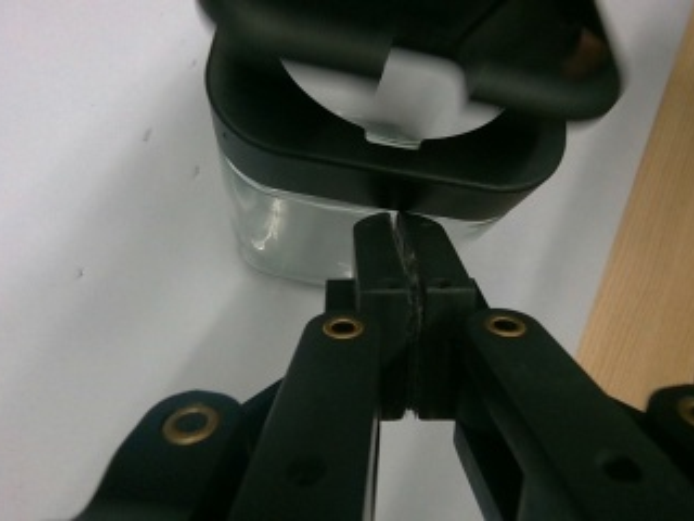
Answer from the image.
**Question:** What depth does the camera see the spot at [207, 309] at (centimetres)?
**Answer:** ~15.6 cm

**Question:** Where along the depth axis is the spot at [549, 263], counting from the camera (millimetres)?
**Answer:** ~185 mm

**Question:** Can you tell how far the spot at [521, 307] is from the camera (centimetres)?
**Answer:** ~17.6 cm

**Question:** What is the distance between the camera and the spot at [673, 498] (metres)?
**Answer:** ~0.044 m

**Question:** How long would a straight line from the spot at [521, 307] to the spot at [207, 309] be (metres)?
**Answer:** ~0.114 m

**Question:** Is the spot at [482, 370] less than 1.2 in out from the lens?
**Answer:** no

